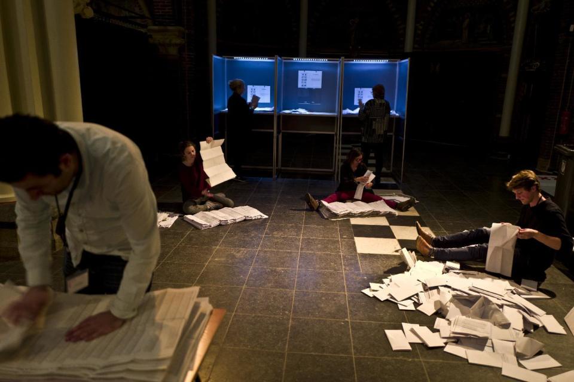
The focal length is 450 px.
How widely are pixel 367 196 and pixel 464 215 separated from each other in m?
1.21

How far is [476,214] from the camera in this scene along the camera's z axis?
5621 millimetres

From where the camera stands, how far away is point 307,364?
255cm

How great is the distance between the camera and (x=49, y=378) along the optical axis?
124 cm

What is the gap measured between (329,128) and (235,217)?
3342mm

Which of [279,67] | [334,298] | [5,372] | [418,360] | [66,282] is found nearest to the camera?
[5,372]

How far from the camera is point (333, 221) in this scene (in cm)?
525

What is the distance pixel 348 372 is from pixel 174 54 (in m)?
7.54

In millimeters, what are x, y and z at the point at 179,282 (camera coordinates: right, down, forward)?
(-859, 725, 3576)

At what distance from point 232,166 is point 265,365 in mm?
5566

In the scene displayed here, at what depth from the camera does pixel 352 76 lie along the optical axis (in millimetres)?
8367

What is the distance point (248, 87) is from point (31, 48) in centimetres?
466

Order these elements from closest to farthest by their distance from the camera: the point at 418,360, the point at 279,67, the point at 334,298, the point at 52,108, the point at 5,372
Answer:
the point at 5,372
the point at 418,360
the point at 334,298
the point at 52,108
the point at 279,67

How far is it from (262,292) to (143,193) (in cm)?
224

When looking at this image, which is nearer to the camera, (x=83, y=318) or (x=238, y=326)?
(x=83, y=318)

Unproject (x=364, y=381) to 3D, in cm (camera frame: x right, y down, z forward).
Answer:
(42, 103, 242)

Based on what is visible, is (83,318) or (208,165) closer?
(83,318)

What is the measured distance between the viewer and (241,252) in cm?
423

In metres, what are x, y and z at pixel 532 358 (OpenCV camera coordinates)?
(1.45, 0.99, 2.65)

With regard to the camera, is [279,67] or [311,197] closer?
[311,197]

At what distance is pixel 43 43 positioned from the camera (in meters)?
3.89

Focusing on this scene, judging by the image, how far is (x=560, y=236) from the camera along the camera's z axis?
3.37m

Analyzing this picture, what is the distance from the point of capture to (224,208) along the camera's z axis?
5.53 m
